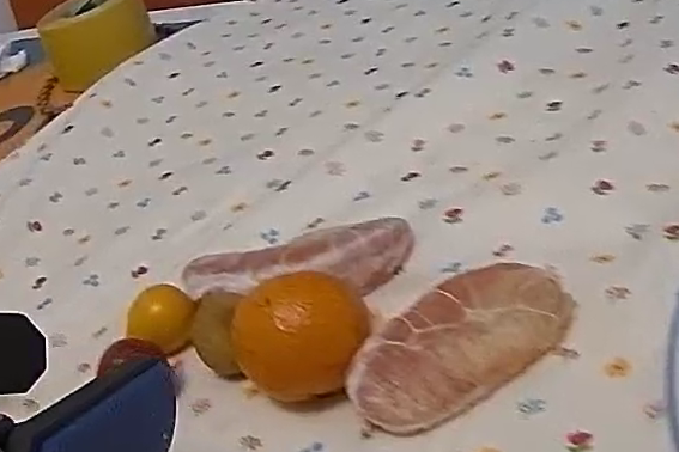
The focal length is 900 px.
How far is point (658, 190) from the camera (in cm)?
32.7
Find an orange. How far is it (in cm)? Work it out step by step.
Position in the image: (299, 331)
Edge pixels: (268, 393), (324, 274)
Size in the image = √((324 − 268)² + (393 − 274)²) = 132 px
Physical size ≈ 4.1 cm
Distance from the camera = focal length × physical size ÷ size in the image = 900 × 4.1 ÷ 132 = 28.0 cm
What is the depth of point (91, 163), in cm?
46.3
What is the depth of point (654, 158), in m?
0.346
